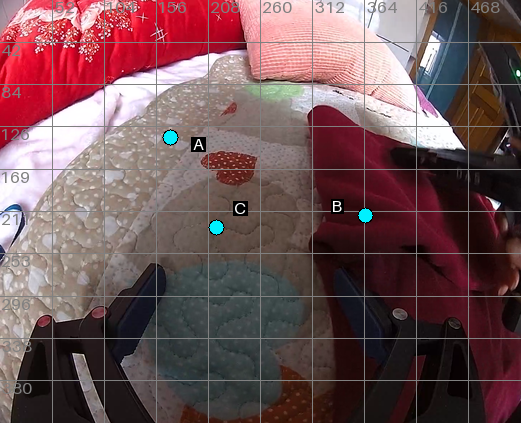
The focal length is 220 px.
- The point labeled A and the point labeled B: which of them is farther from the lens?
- I'd go with the point labeled A.
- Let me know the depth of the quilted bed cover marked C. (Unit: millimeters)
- Around 139 mm.
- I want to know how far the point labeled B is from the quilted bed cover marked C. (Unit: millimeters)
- Just about 96 mm.
